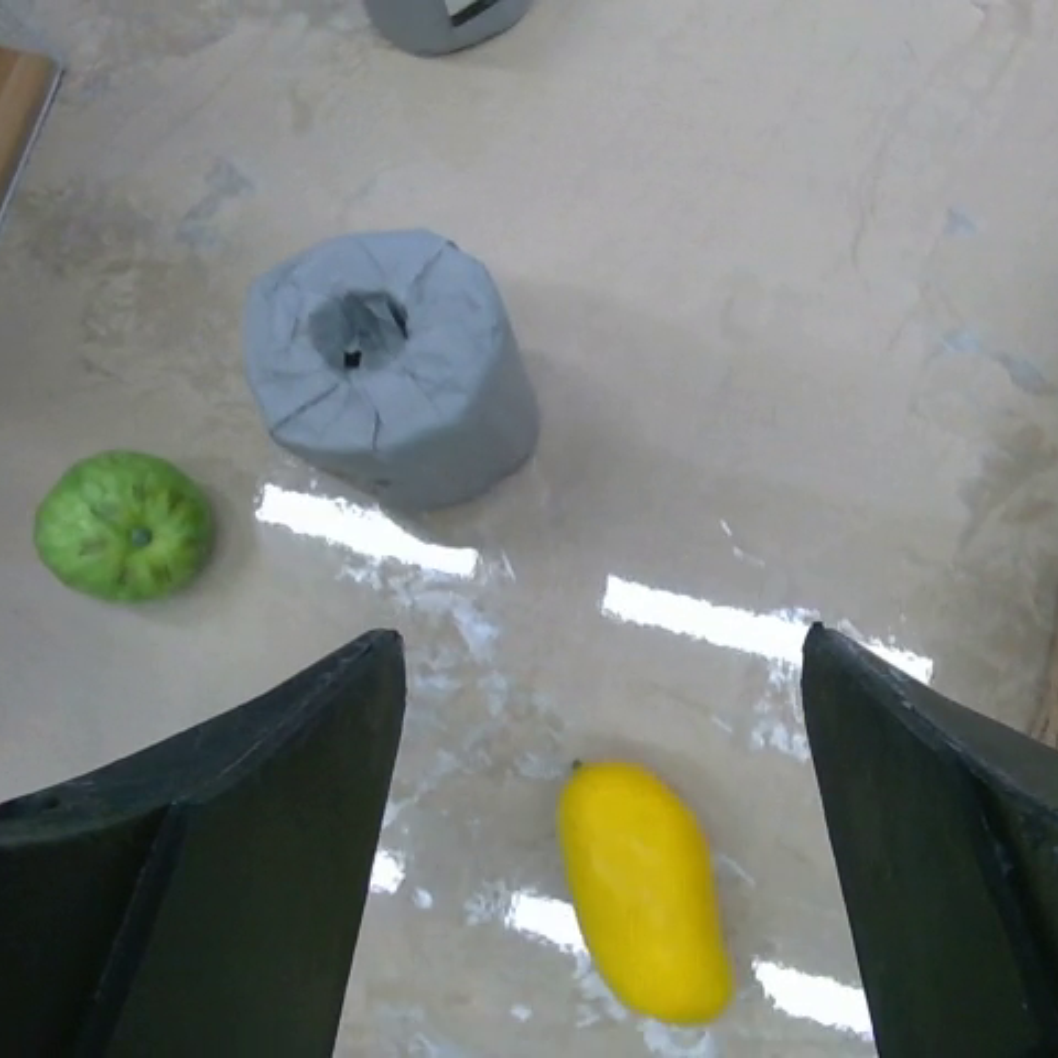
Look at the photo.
Input: Hey, how wide's the grey paper towel roll at (386, 375)? Use a full sentence.
Output: The grey paper towel roll at (386, 375) is roughly 107 millimeters across.
Input: How far off is the grey paper towel roll at (386, 375) from whoever took this picture? Use a full sentence.
Output: The distance between the camera and the grey paper towel roll at (386, 375) comes out to 349 millimeters.
Input: What's the range from the camera to the yellow mango at (631, 838)? Use a full sentence.
Output: The yellow mango at (631, 838) appears at a camera distance of 369 millimeters.
Input: Estimate the distance between the camera and the green fruit at (122, 530). Use a full sentence.
Output: The z-distance from the camera to the green fruit at (122, 530) is 399 millimeters.
